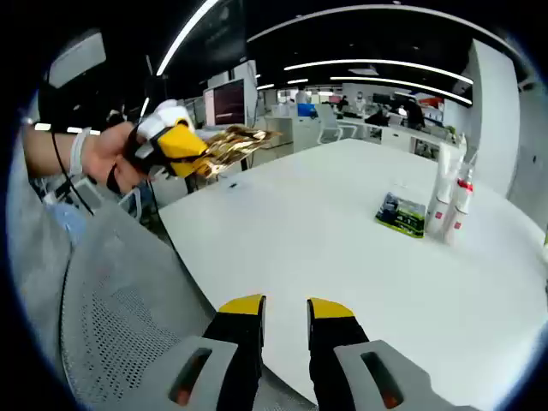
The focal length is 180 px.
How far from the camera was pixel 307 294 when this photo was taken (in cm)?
22.1

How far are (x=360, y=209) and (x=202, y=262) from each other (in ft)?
1.099

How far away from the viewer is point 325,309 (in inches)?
3.40

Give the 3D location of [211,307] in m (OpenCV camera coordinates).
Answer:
(-0.103, 0.131, 0.215)

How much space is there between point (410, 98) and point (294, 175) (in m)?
4.763

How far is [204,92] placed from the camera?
0.728m

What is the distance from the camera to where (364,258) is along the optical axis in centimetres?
26.5

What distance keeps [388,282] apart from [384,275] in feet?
0.045

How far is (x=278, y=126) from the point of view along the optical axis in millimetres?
3384

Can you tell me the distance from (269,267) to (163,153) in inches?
8.17

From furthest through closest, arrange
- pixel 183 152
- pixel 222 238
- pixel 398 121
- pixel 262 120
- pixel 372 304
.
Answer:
pixel 262 120 > pixel 398 121 > pixel 222 238 > pixel 372 304 > pixel 183 152

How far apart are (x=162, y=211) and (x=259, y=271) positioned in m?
0.354

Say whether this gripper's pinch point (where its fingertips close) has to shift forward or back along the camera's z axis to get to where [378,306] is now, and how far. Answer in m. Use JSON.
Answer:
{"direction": "forward", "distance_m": 0.065}

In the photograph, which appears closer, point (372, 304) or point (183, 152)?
point (183, 152)

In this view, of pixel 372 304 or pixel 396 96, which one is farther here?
pixel 396 96

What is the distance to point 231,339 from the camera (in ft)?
0.202

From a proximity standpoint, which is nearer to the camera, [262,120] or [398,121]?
[398,121]

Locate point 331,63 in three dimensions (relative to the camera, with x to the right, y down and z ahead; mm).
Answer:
(1369, -4484, 3861)

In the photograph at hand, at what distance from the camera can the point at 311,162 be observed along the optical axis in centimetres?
65.8

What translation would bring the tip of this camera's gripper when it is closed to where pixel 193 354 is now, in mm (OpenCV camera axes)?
(-46, -3, -82)

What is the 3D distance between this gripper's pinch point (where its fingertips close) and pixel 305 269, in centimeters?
13.3

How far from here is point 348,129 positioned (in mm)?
2214

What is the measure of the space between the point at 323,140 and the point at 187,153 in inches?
87.60

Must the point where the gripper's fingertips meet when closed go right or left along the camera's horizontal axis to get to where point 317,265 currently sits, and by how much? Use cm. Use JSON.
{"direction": "right", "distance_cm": 3.6}

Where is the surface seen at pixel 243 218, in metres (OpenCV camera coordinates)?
(-0.088, 0.009, 0.373)

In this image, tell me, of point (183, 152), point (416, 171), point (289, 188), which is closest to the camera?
point (183, 152)

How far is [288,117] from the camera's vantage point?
9.109 feet
